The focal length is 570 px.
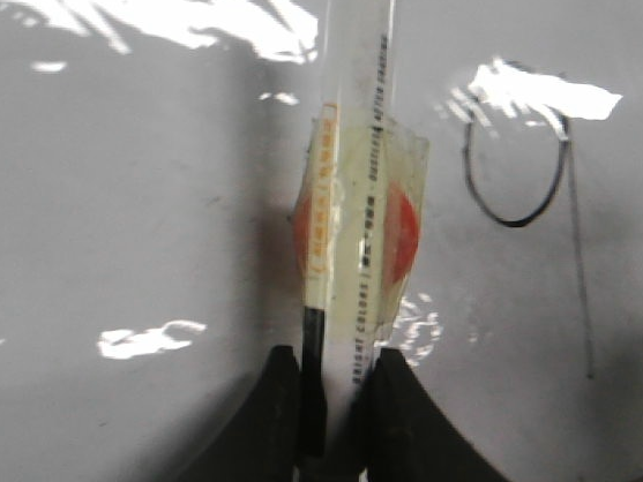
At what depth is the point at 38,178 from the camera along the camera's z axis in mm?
115

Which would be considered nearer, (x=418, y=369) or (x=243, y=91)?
(x=243, y=91)

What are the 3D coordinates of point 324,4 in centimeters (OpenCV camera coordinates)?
(0.1, -6.4, 15.3)

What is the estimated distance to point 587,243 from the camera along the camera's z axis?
0.203 metres

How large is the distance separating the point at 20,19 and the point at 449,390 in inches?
5.49

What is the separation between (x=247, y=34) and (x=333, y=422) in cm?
9.4

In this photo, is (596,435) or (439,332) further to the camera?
(596,435)

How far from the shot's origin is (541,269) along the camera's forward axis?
7.44 inches

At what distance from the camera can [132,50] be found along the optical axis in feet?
0.415

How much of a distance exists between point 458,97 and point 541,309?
0.245 feet

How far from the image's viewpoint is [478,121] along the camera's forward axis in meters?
0.179

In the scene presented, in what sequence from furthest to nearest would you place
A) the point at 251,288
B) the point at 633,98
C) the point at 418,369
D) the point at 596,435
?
the point at 633,98 > the point at 596,435 > the point at 418,369 > the point at 251,288

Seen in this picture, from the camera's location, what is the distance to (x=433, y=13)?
0.566 ft

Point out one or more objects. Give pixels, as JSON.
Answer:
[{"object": "clear white marker", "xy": [356, 205]}]

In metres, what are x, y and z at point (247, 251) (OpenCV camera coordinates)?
(-0.018, 0.003, 0.136)

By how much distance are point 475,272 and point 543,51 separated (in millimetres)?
86

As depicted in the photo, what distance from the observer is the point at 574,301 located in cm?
19.6

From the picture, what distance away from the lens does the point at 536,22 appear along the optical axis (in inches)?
7.75
